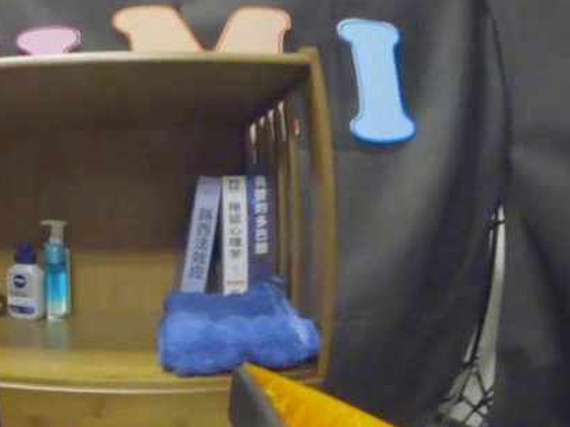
depth reading for the desk at 52,350 (cm) ... 49.1
the spot at pixel 150,264 minus the spot at pixel 129,383 depth (cm) ... 34.9
straight-line distance the spot at pixel 99,86 to the spot at pixel 150,264 (cm) ... 38.7
camera-to-spot at pixel 217,309 distance (cm) ... 53.1
